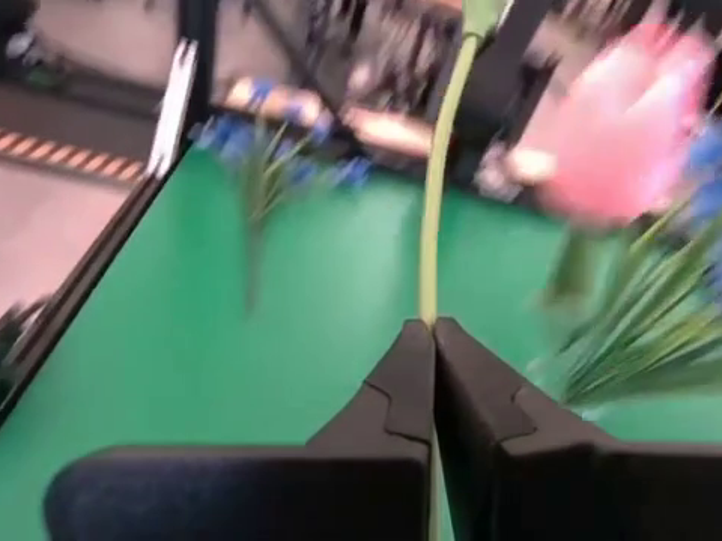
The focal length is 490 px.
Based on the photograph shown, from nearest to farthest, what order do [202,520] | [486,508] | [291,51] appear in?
[202,520] < [486,508] < [291,51]

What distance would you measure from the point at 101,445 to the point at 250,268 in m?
0.204

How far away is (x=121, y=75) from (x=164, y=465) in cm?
76.1

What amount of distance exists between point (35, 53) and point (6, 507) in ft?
1.901

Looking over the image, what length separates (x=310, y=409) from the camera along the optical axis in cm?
38.5

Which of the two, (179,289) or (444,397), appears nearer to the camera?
(444,397)

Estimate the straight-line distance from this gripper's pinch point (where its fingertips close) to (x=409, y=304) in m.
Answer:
0.389

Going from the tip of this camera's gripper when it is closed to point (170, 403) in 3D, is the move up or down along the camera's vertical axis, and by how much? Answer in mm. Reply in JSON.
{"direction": "down", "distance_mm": 81}

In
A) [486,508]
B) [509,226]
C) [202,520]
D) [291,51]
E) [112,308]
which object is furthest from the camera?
[509,226]

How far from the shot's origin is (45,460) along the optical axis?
1.035 ft

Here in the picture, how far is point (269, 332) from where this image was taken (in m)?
0.430

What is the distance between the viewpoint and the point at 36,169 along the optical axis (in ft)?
1.691

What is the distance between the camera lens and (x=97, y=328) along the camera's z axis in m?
0.393

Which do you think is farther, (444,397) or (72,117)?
(72,117)

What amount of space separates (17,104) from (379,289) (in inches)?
19.36

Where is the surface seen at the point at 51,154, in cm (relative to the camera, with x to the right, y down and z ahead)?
(-33.9, -12.8, 53.8)

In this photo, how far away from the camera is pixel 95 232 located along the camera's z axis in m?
0.469

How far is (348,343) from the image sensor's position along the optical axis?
442 millimetres

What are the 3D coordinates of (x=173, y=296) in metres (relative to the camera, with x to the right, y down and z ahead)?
(-0.165, 0.023, 0.433)

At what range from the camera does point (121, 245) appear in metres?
0.463

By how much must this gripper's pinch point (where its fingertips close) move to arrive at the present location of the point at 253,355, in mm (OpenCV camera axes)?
(-103, 53, 301)

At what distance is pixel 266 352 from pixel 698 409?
0.434m

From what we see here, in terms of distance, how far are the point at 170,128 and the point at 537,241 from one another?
0.476m

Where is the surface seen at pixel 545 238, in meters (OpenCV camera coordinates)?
(0.249, -0.044, 0.647)

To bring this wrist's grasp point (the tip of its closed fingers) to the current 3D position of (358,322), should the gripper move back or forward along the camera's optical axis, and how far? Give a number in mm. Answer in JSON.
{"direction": "forward", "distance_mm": 354}

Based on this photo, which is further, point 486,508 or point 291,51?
point 291,51

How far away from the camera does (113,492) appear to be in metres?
0.035
